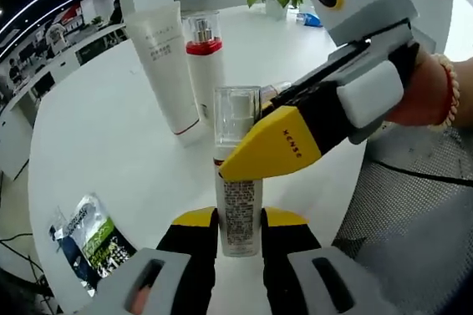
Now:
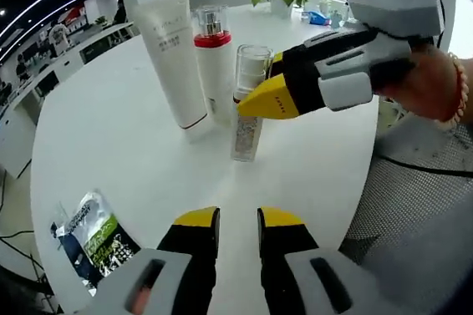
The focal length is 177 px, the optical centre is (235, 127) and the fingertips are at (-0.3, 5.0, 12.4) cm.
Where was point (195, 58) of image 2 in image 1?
[187, 66]
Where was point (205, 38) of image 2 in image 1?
[197, 46]
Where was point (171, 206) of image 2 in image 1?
[165, 209]
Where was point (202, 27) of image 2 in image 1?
[194, 34]
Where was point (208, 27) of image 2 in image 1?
[199, 34]
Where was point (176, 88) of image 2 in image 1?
[168, 95]
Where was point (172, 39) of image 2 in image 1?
[163, 48]
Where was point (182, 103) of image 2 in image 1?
[174, 109]
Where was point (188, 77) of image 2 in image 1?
[180, 84]
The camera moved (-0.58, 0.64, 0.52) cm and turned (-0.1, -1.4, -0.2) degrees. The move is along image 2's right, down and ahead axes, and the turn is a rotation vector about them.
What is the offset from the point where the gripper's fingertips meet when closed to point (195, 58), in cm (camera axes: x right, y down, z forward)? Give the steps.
Same point in image 1: (187, 66)
Lens distortion: small
Corrected for the turn = (187, 66) rotated by (0.1, 1.4, 0.2) degrees = (192, 66)
Shift in y = 66 - 58 = 8 px, too small to triangulate
Estimated depth ≈ 18.6 cm
Right of the camera ≈ -4.5 cm
Down from the camera ≈ -7.7 cm
Offset = (right, down, depth) - fingertips = (-4.5, -7.7, 18.6) - (-0.3, 5.0, 12.4) = (-4.2, -12.7, 6.2) cm
Is that point where the fingertips would close? no
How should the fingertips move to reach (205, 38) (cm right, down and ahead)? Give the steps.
Same point in image 1: (197, 46)
Lens distortion: too large to triangulate
Estimated depth ≈ 18.3 cm
Right of the camera ≈ -3.4 cm
Down from the camera ≈ -10.1 cm
Offset = (right, down, depth) - fingertips = (-3.4, -10.1, 18.3) - (-0.3, 5.0, 12.4) = (-3.1, -15.1, 5.9) cm
Is that point where the fingertips would close? no
